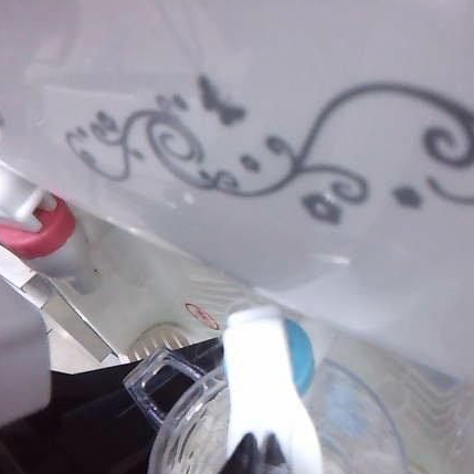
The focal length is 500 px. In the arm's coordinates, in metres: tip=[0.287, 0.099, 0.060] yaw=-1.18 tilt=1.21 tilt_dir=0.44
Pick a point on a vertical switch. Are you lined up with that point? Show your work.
Vertical switch: pixel (263, 385)
Going straight down, the gripper lands at: (258, 441)
Gap right in the picture ≈ 0.000 m
Gap up in the picture ≈ 0.012 m
Picture right, in the arm's axes = (cos(yaw), sin(yaw)) = (cos(-1.18), sin(-1.18)) = (0.381, -0.925)
Picture up, in the arm's axes = (-sin(yaw), cos(yaw)) = (0.925, 0.381)
Move = gap right × picture right + gap up × picture up = 0.000 × (0.381, -0.925) + 0.012 × (0.925, 0.381) = (0.011, 0.005) m
New position = tip + move = (0.287, 0.099) + (0.011, 0.005) = (0.298, 0.104) m
Length of the move = √(0.011² + 0.005²) = 0.012 m
Lined up (within 0.02 m)? 0.012 < 0.02, so yes
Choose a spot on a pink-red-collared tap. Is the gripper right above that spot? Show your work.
Pink-red-collared tap: pixel (31, 229)
Going straight down, the gripper lands at: (258, 441)
Gap right in the picture ≈ -0.090 m
Gap up in the picture ≈ 0.077 m
Picture right, in the arm's axes = (cos(yaw), sin(yaw)) = (cos(-1.18), sin(-1.18)) = (0.381, -0.925)
Picture up, in the arm's axes = (-sin(yaw), cos(yaw)) = (0.925, 0.381)
Move = gap right × picture right + gap up × picture up = -0.090 × (0.381, -0.925) + 0.077 × (0.925, 0.381) = (0.037, 0.113) m
New position = tip + move = (0.287, 0.099) + (0.037, 0.113) = (0.324, 0.212) m
Length of the move = √(0.037² + 0.113²) = 0.119 m
Lined up (within 0.02 m)? 0.119 ≥ 0.02, so no
